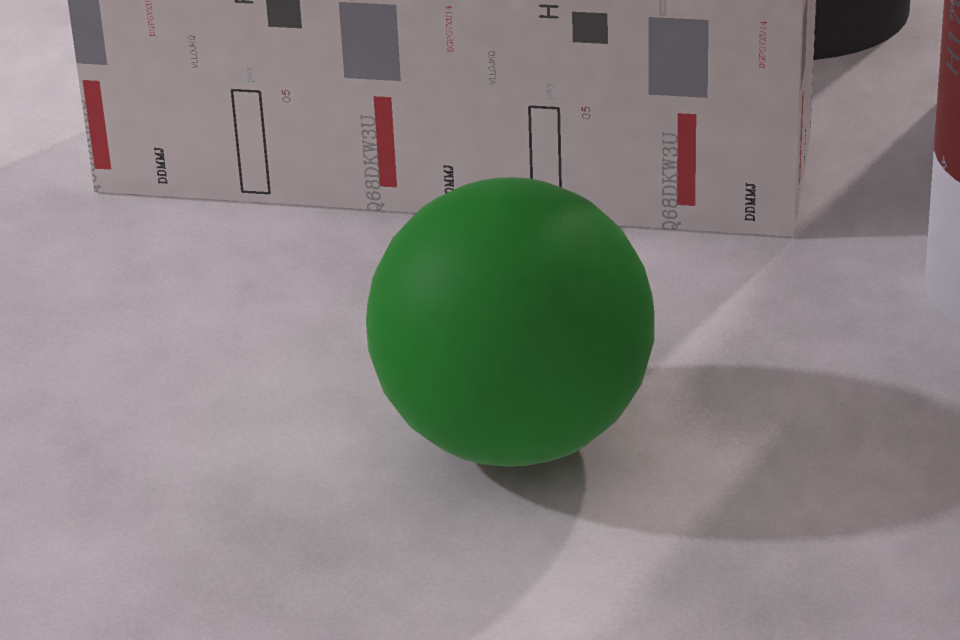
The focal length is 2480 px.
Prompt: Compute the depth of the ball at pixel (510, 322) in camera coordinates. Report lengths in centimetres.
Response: 53.9

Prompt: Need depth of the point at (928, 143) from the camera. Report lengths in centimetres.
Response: 70.6

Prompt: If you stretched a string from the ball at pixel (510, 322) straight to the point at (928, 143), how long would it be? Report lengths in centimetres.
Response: 21.2

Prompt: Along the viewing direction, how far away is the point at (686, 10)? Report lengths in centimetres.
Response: 63.4

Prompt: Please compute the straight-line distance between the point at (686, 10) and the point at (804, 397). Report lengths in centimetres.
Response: 10.6

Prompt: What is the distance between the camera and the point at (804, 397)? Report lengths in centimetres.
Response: 60.1

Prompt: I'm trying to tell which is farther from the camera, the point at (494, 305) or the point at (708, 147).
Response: point at (708, 147)

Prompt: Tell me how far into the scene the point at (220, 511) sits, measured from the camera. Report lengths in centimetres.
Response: 57.1

